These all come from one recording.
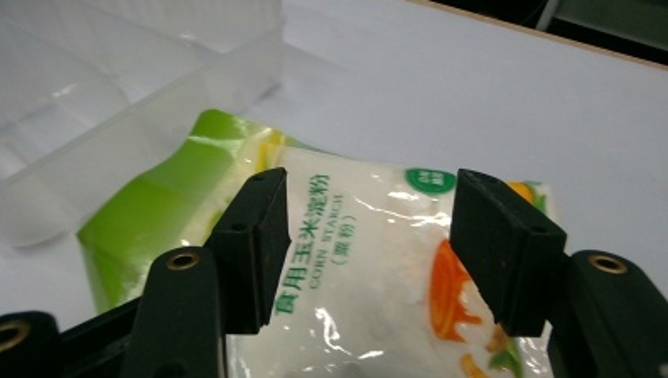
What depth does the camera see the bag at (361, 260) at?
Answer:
6.1 inches
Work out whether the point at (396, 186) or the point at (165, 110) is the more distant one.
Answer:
the point at (165, 110)
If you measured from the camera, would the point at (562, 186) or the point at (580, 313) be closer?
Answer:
the point at (580, 313)
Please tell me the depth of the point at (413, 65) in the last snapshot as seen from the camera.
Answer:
12.8 inches
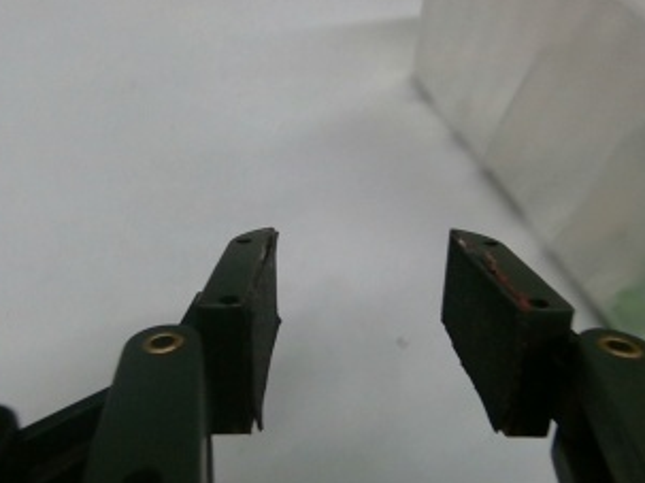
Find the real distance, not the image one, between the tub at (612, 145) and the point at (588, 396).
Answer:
4.7 inches
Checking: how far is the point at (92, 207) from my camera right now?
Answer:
7.6 inches
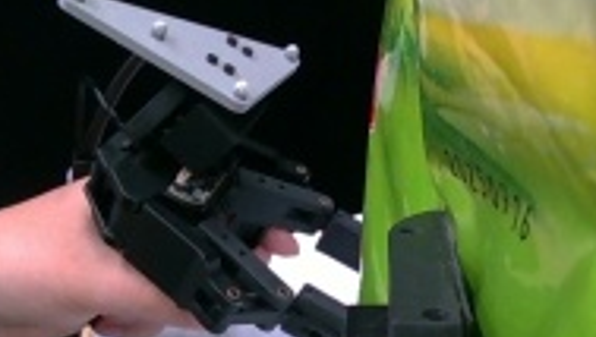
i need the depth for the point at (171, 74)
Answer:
10.0 inches
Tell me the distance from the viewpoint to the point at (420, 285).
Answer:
3.4 inches
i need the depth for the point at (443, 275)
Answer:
3.4 inches
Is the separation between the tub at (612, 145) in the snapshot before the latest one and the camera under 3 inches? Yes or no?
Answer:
no
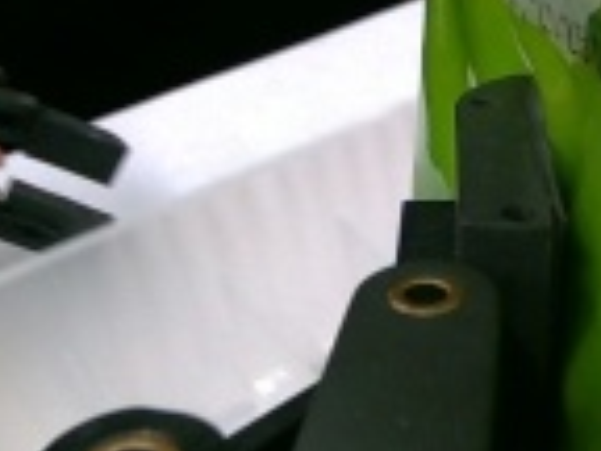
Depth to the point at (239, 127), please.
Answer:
20.9 inches
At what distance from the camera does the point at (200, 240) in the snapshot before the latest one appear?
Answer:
10.7 inches
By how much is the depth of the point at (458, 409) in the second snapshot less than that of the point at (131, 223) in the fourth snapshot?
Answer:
6.4 inches
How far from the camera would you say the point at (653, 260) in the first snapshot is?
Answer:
7.9 inches
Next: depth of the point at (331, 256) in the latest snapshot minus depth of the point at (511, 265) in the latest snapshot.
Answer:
10.8 inches
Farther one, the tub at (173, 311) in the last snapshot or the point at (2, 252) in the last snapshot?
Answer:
the point at (2, 252) in the last snapshot
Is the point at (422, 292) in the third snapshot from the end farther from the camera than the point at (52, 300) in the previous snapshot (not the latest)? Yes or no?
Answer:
no
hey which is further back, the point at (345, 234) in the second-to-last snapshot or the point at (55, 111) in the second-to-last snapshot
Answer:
the point at (55, 111) in the second-to-last snapshot
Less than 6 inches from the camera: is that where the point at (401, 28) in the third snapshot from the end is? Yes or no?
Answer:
no
